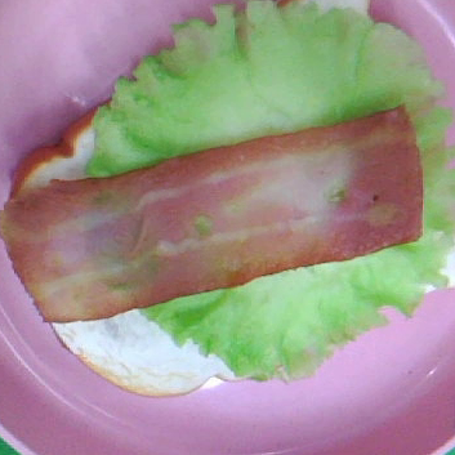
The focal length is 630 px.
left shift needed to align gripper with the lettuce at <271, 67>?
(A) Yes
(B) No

B

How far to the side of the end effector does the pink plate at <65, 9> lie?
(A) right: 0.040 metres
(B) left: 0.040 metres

B

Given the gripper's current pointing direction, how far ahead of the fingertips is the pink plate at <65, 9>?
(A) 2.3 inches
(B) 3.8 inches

B

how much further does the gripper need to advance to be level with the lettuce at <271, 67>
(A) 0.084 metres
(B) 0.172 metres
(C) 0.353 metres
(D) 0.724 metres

A

